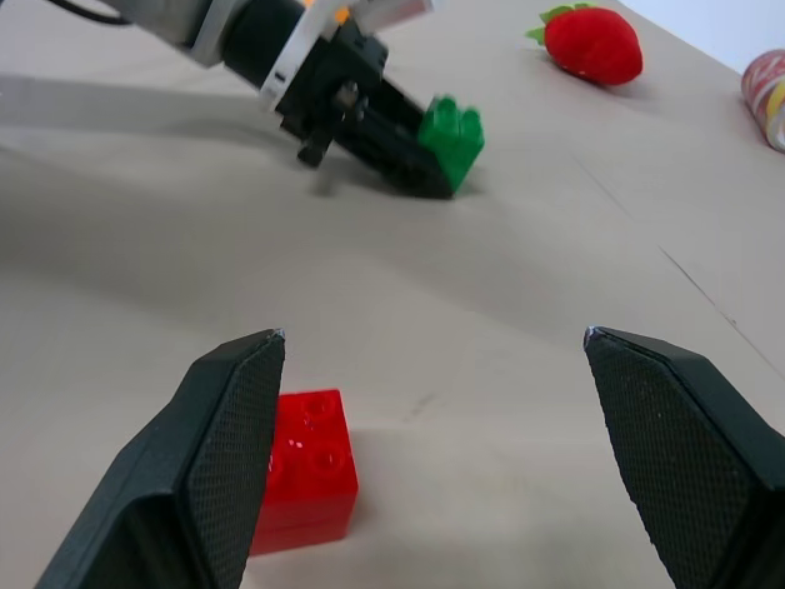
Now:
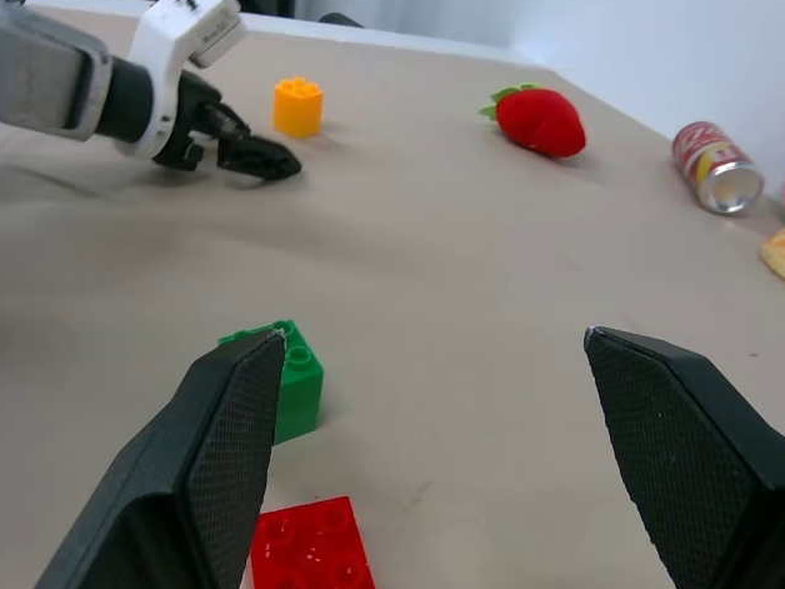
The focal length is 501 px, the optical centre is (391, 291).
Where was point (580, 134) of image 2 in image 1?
[637, 58]
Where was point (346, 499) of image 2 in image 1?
[337, 392]
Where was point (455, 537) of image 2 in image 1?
[455, 447]
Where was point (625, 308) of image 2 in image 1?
[667, 240]
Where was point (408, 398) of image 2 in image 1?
[419, 311]
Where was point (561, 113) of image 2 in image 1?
[617, 34]
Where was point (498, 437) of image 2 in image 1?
[511, 355]
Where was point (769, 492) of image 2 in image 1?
on the gripper
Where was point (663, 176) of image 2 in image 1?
[726, 111]
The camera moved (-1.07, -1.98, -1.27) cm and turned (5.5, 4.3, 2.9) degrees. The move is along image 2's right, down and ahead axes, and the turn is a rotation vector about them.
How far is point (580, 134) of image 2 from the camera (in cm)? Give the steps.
Same point in image 1: (637, 58)
Lens distortion: small
With the camera's turn undone = (637, 58) rotated by (-5.5, -4.3, -2.9) degrees = (574, 110)
Parallax in y = 110 - 134 = -24 px
Pixels from centre = 110 - 291 = -181 px
Depth = (focal length * move down - pixels from centre * move ahead) / parallax = (501 * (-1.98) - (-181) * (-1.27)) / (-24) = (-991.98 - 229.87) / (-24) = -1221.85 / (-24) = 50.9 cm
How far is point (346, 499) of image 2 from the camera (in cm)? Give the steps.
Same point in image 1: (337, 392)
Lens distortion: small
With the camera's turn undone = (337, 392) rotated by (-5.5, -4.3, -2.9) degrees = (303, 448)
Parallax in y = 448 - 499 = -51 px
Pixels from centre = 448 - 291 = 157 px
Depth = (focal length * move down - pixels from centre * move ahead) / parallax = (501 * (-1.98) - 157 * (-1.27)) / (-51) = (-991.98 - (-199.39)) / (-51) = -792.59 / (-51) = 15.5 cm
